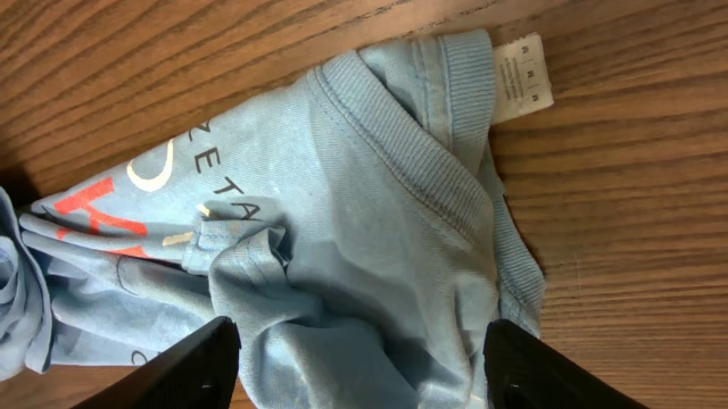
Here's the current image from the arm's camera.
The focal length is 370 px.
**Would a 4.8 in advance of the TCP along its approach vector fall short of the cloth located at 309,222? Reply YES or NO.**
NO

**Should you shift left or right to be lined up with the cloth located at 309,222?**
Left, as far as I can tell.

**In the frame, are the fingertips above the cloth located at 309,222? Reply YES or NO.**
NO.

